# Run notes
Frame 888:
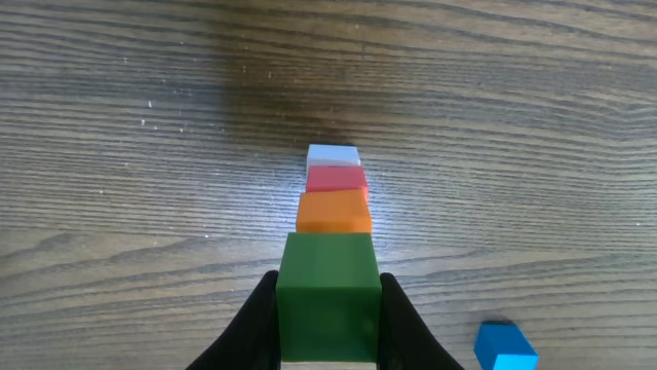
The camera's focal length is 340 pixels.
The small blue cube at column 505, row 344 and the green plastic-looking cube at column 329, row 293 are 7.3 inches apart.
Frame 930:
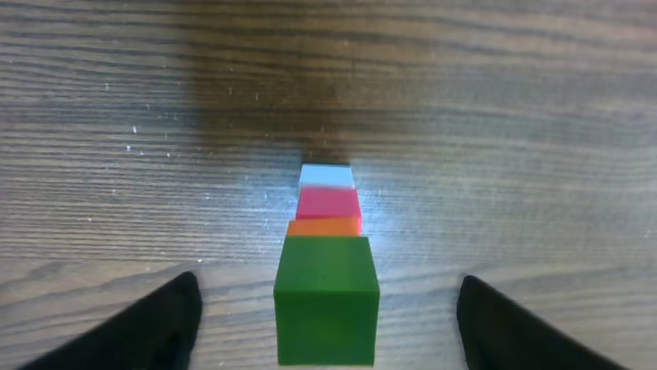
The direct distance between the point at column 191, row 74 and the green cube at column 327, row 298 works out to 5.1 inches.
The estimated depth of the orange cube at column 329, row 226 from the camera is 4.7 inches.
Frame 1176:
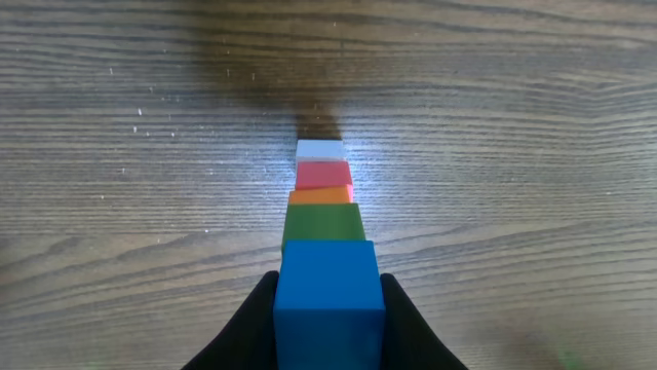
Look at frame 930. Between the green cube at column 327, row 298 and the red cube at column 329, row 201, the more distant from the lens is the red cube.
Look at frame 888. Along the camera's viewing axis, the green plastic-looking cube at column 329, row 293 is 3.4 inches out.
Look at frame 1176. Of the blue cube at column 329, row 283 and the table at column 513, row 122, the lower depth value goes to the blue cube.
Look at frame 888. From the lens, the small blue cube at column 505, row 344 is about 8.4 inches away.
